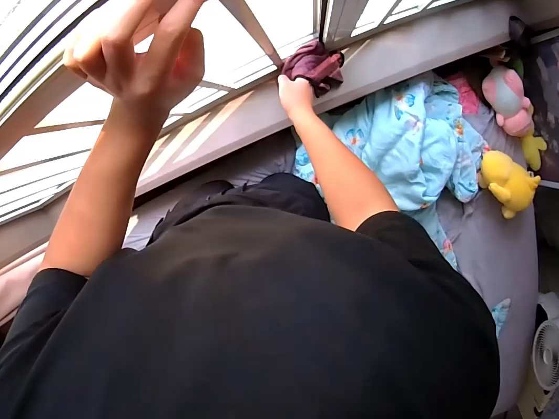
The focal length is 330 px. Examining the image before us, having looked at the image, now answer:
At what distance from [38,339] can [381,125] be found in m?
0.849

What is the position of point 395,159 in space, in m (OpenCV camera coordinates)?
(0.326, -0.134, 0.850)

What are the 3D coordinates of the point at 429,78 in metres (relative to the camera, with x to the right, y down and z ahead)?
(0.461, -0.369, 0.826)

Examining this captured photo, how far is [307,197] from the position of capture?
0.652 metres

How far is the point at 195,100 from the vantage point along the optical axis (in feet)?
2.379

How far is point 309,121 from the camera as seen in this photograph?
591mm

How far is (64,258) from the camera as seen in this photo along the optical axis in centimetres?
32.0

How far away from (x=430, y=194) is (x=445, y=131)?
0.175 m

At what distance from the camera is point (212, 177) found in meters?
1.048

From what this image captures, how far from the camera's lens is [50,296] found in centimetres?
28.1

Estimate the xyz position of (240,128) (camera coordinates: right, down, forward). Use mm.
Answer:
(-98, -213, 827)

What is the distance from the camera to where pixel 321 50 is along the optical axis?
63.7 centimetres

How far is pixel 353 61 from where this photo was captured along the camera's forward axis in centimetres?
71.0

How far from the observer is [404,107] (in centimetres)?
78.1
